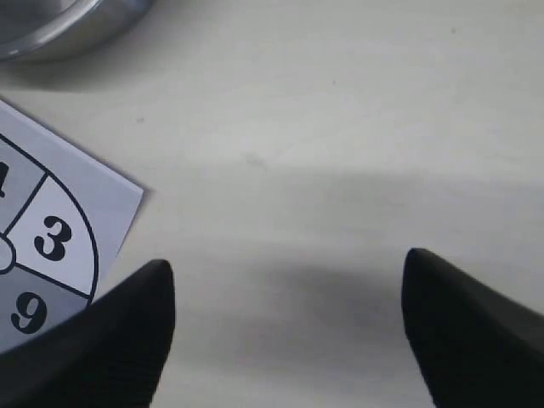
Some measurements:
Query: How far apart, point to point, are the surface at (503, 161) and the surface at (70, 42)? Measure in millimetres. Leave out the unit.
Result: 185
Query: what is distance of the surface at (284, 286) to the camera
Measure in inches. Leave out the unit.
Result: 7.6
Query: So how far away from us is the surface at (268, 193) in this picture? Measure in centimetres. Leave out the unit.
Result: 19.2
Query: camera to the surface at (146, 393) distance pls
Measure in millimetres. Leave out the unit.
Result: 100
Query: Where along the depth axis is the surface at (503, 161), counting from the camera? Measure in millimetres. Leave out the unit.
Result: 172
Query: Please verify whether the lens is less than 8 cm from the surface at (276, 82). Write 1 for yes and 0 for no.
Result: 0
